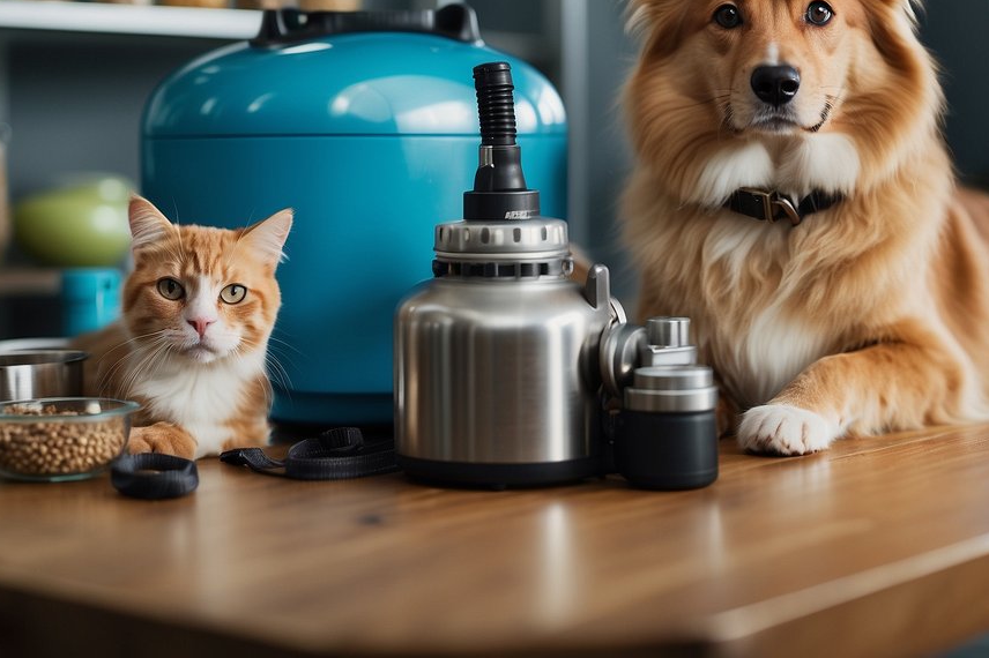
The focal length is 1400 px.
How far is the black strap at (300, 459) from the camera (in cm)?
102.7
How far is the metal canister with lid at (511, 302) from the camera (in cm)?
93.9
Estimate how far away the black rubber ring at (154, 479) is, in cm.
92.9
